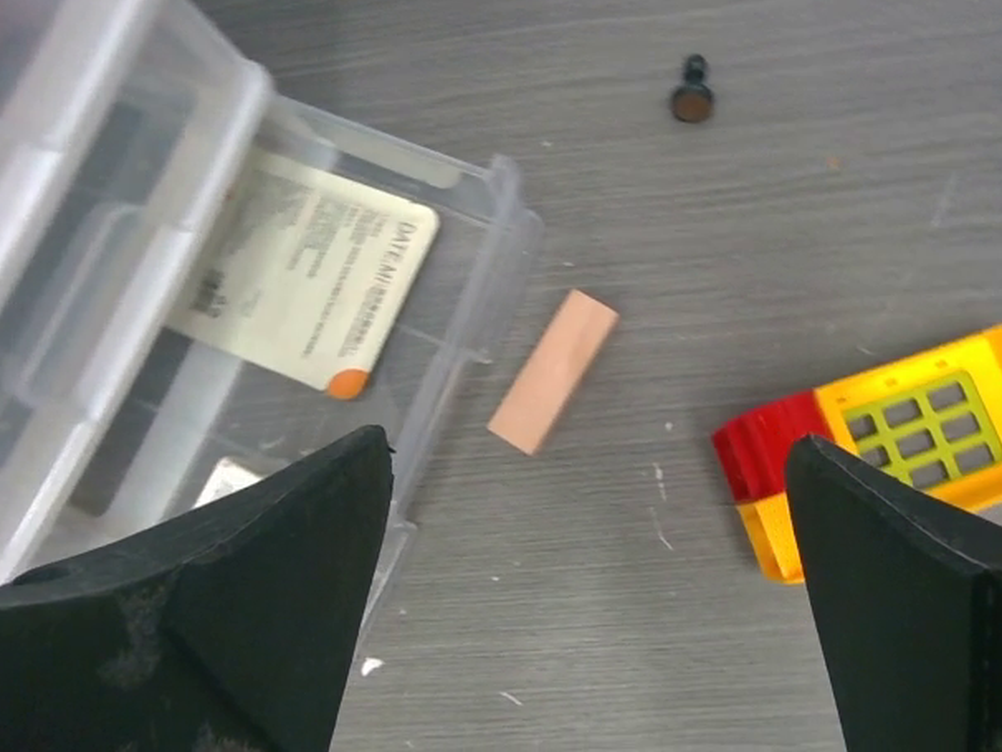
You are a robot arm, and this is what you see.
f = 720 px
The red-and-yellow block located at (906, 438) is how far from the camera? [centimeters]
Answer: About 31 centimeters.
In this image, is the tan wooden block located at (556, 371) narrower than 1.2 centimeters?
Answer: No.
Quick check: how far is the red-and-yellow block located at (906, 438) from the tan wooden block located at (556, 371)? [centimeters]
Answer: About 16 centimeters.
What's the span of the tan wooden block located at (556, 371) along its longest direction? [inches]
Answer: About 3 inches.
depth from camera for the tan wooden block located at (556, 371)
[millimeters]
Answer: About 320 millimeters.
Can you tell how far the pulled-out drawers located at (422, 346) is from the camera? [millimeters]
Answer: About 339 millimeters.
